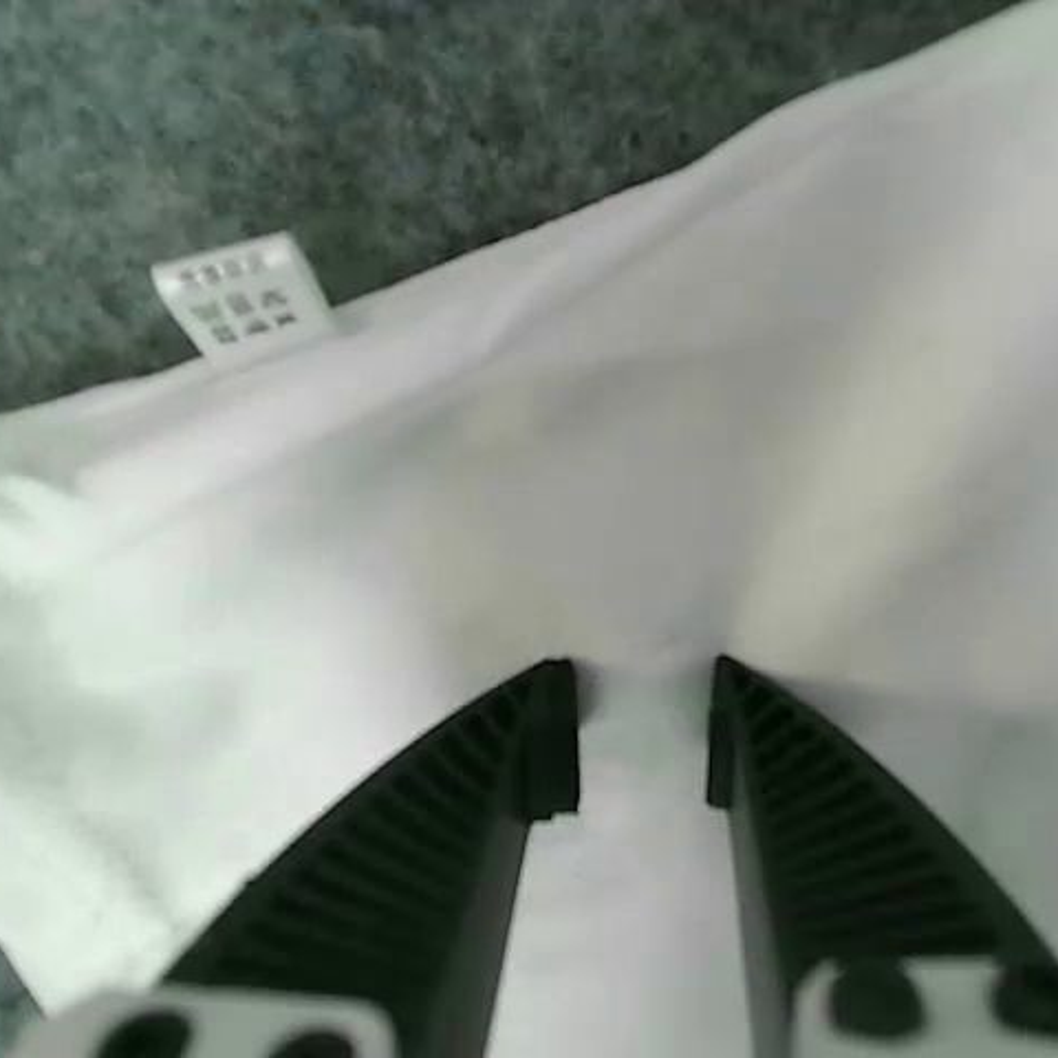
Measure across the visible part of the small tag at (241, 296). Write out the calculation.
Actual size ~ 1.5 cm
Opposite edges: (229, 247), (257, 358)
Size in the image = sqrt((257 - 229)**2 + (358 - 247)**2) = 114 px
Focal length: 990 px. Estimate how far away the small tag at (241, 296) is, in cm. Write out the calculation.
Depth = focal length * actual size / size in the image = 990 * 1.5 / 114 = 13.0 cm
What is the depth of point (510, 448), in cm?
14.3
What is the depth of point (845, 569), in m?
0.14
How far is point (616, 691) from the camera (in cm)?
14.6
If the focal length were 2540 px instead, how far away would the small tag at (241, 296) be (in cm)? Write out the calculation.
Depth = focal length * actual size / size in the image = 2540 * 1.5 / 114 = 33.4 cm
